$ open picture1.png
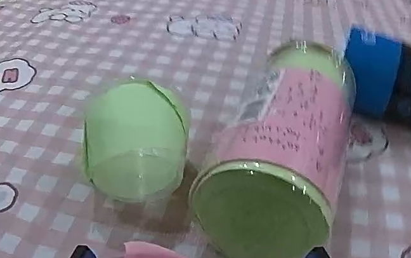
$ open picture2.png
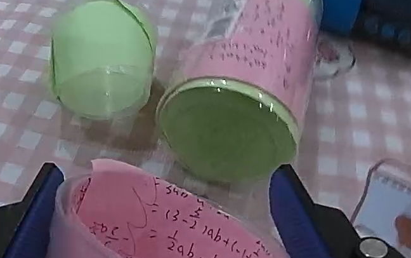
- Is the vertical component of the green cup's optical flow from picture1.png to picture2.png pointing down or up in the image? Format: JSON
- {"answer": "up"}
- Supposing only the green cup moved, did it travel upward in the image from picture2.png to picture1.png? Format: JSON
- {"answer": "no"}
